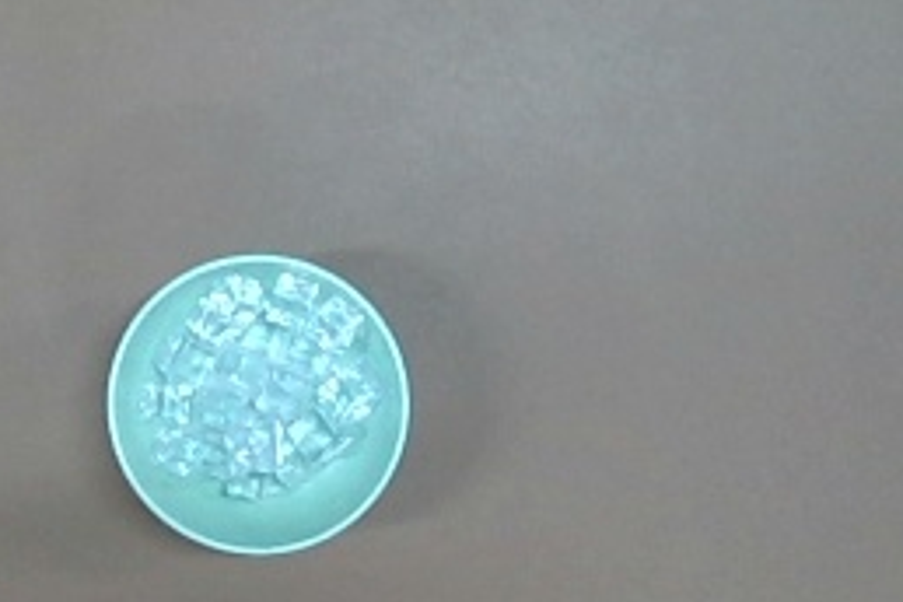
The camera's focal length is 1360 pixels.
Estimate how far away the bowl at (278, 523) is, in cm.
61.4
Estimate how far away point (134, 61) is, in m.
0.641
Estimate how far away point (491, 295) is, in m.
0.645
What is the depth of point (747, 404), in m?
0.645
